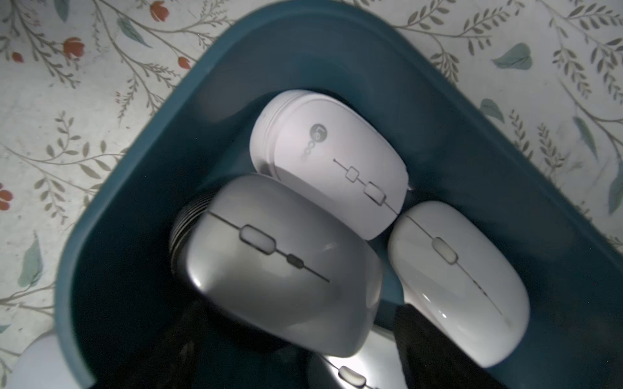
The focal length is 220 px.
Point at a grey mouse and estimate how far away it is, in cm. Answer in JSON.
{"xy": [273, 260], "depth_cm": 9.1}
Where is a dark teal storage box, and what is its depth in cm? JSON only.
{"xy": [321, 46], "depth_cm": 9.2}
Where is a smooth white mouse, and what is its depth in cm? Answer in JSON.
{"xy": [464, 287], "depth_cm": 12.9}
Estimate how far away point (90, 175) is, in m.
0.13
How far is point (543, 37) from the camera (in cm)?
15.9
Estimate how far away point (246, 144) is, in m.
0.13
